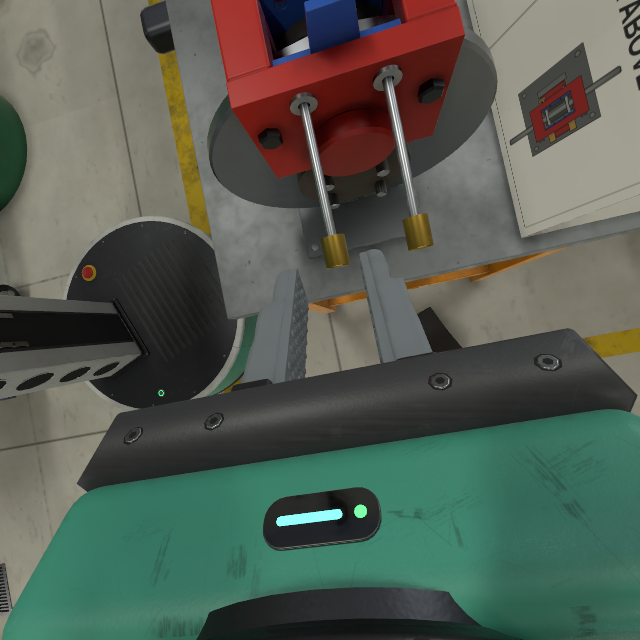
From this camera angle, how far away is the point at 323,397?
75 mm

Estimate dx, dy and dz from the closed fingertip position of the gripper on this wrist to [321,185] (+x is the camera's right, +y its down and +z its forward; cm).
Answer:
(-0.5, -4.8, 1.0)

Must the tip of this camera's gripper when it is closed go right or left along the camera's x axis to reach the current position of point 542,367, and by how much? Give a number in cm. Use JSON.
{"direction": "right", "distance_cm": 3.7}

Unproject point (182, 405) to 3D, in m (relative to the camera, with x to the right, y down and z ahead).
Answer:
(-0.034, 0.021, 0.085)

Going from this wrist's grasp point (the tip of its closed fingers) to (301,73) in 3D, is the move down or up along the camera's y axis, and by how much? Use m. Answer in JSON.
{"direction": "up", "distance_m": 0.095}

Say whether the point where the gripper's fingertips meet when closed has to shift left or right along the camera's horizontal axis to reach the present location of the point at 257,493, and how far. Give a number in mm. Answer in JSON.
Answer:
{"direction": "left", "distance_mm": 17}

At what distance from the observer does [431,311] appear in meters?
1.107

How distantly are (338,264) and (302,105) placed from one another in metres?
0.080

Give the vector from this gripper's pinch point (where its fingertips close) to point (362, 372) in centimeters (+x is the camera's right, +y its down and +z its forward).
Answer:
(0.4, 3.2, -8.6)

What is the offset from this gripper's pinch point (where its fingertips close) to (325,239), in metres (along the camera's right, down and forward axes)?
(-0.003, -0.021, 0.010)

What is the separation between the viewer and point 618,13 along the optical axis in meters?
0.273

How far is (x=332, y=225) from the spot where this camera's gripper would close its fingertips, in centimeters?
3.1

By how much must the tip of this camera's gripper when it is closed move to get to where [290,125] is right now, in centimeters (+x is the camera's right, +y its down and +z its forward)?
(-2.2, -8.7, 2.4)

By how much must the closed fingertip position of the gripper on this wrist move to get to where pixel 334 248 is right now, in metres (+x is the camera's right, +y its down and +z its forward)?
(0.001, -0.016, 0.009)

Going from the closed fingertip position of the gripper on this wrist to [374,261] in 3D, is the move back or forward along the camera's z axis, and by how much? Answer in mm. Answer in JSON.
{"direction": "back", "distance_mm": 20}

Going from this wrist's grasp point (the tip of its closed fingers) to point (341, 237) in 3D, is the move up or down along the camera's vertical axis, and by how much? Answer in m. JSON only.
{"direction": "up", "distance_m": 0.022}

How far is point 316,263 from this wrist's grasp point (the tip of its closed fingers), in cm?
26.3

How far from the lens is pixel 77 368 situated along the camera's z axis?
2.568 ft
